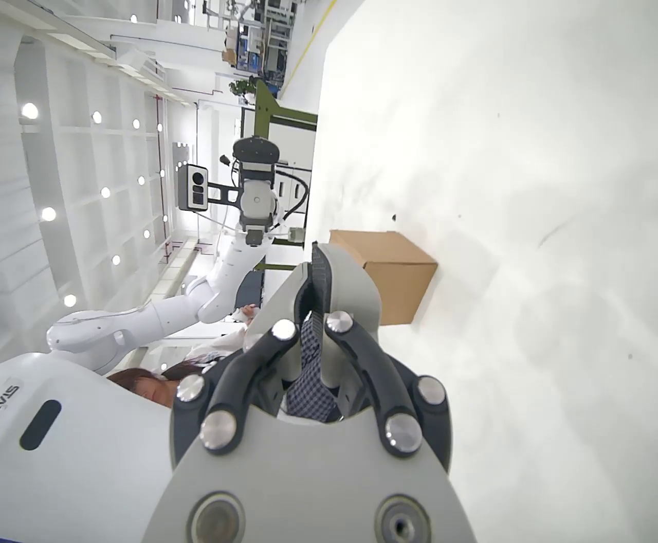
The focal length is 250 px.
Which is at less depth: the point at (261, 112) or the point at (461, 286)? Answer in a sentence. I'd say the point at (461, 286).
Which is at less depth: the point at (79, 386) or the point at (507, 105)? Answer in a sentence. I'd say the point at (507, 105).
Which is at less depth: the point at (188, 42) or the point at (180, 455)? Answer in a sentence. I'd say the point at (180, 455).
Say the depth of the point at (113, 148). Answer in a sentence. It's 495.2 cm away.
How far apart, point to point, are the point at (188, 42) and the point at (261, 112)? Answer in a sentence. I'd say 552.7 cm.
